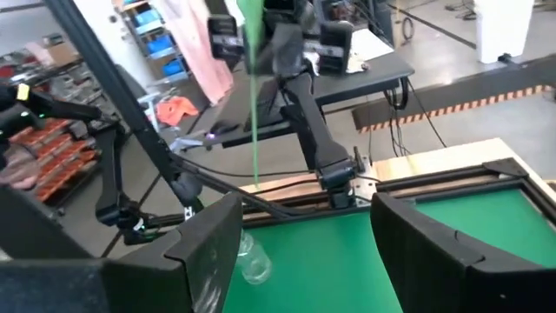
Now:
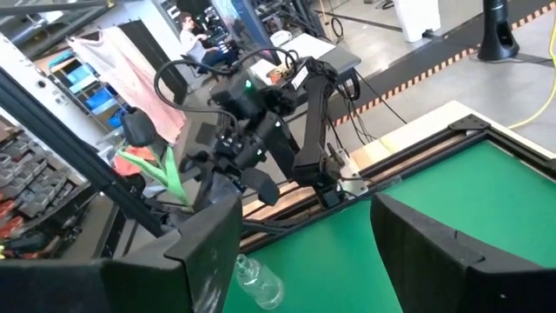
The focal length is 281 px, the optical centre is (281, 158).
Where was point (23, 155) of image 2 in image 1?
[83, 80]
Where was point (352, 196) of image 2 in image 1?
[361, 204]
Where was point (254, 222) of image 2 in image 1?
[261, 201]
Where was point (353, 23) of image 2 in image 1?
[426, 27]
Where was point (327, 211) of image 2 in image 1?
[333, 211]
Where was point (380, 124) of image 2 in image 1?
[418, 141]
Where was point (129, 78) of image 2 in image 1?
[190, 32]
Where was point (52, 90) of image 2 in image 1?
[121, 27]
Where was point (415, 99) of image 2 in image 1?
[465, 124]
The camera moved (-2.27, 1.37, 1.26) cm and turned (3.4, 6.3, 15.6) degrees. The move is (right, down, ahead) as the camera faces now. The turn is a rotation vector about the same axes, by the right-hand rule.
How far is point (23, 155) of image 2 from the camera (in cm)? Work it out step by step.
Same point in image 1: (83, 80)
Lens distortion: small
Without the rotation = (83, 80) rotated by (-3.4, -6.3, -15.6) degrees = (22, 156)
Disparity in x = 22 - 23 = -1 px, too small to triangulate
Depth ≈ 336.8 cm
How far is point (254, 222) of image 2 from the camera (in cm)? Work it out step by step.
Same point in image 1: (261, 201)
Lens distortion: small
Without the rotation = (261, 201) rotated by (-3.4, -6.3, -15.6) degrees = (245, 227)
Disparity in x = 245 - 254 = -9 px, too small to triangulate
Depth ≈ 66.2 cm
